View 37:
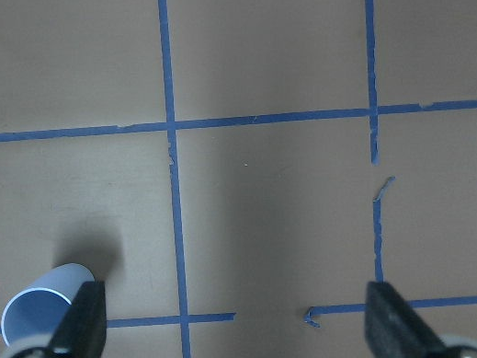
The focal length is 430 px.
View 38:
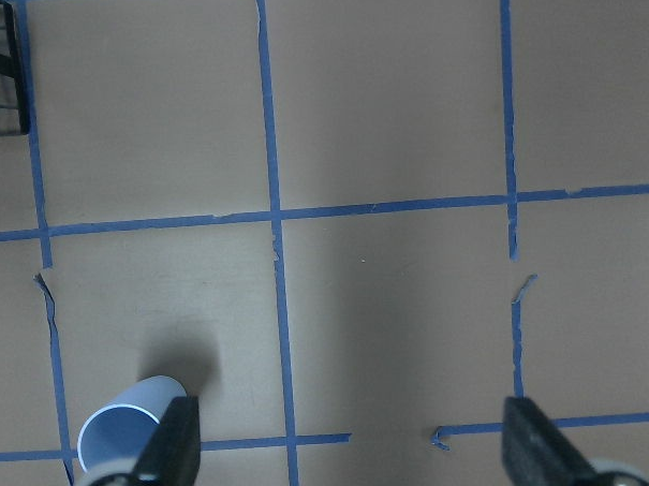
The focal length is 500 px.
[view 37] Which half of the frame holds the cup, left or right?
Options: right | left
left
